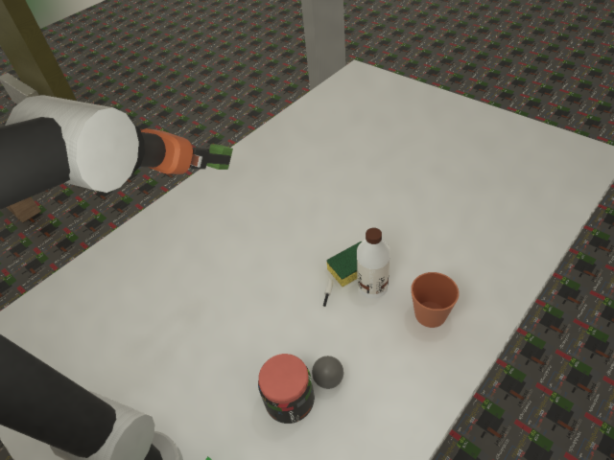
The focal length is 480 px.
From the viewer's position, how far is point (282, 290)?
101.3 centimetres

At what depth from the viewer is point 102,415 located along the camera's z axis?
23.41 inches

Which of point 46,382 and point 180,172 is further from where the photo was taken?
point 180,172

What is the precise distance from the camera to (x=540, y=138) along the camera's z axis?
1.267 m

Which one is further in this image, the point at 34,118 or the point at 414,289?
the point at 414,289

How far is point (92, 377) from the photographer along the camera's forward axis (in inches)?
36.17

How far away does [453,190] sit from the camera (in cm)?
116.8

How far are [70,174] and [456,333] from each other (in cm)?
72.0

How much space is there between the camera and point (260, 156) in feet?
4.344

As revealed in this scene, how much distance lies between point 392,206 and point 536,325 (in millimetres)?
1149

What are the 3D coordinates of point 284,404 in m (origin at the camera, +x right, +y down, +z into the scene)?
(-0.036, 0.281, 0.768)

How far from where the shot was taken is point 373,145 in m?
1.312

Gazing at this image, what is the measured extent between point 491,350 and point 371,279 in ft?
0.830

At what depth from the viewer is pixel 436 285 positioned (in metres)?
0.927

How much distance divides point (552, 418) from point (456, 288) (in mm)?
1136

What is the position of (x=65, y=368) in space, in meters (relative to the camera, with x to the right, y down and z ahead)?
(-0.472, 0.271, 0.937)

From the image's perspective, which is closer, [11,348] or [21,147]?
[21,147]
